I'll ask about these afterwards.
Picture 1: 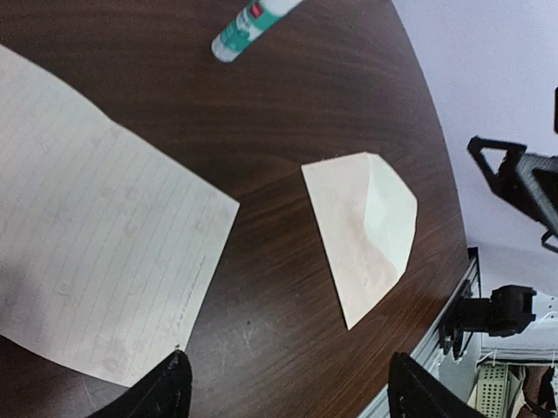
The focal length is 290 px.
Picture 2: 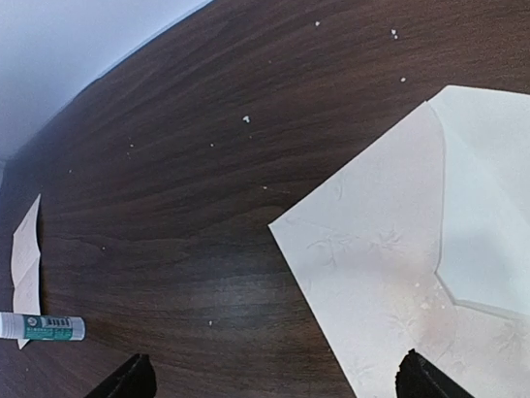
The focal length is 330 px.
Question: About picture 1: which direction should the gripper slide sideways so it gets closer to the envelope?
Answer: right

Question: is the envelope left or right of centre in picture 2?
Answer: right

